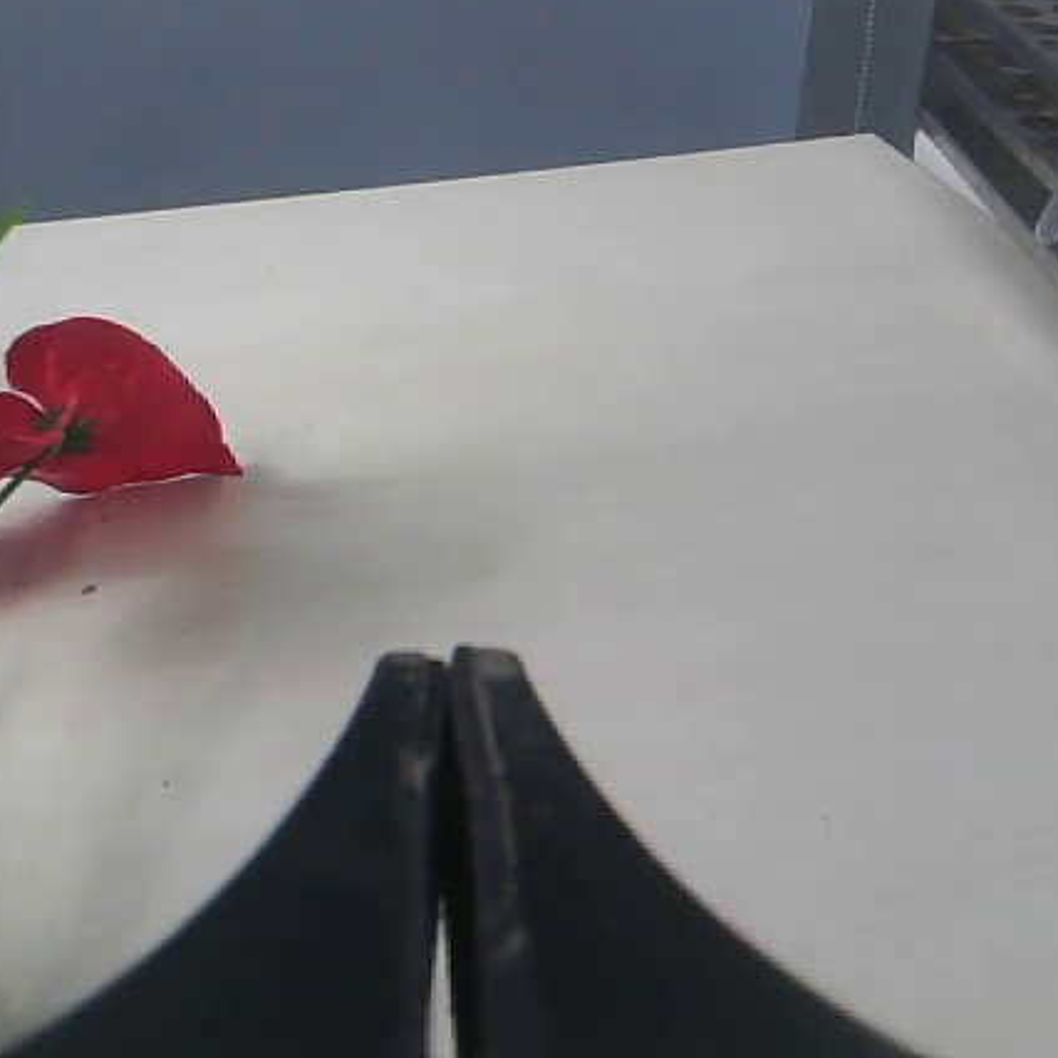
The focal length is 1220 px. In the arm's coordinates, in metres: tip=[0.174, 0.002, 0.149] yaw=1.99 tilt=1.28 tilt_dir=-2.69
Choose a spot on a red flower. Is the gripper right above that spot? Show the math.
Red flower: pixel (125, 419)
Where the gripper would land: below the picture
Offset right in the picture ≈ -0.119 m
Offset up in the picture ≈ 0.250 m
Picture right, in the arm's axes = (cos(yaw), sin(yaw)) = (cos(1.99), sin(1.99)) = (-0.407, 0.913)
Picture up, in the arm's axes = (-sin(yaw), cos(yaw)) = (-0.913, -0.407)
Move = offset right · picture right + offset up · picture up = -0.119 · (-0.407, 0.913) + 0.250 · (-0.913, -0.407) = (-0.180, -0.210) m
New position = tip + move = (0.174, 0.002) + (-0.180, -0.210) = (-0.006, -0.208) m
Distance to move = √((-0.180)² + (-0.210)²) = 0.277 m
Lined up (within 0.02 m)? 0.277 ≥ 0.02, so no
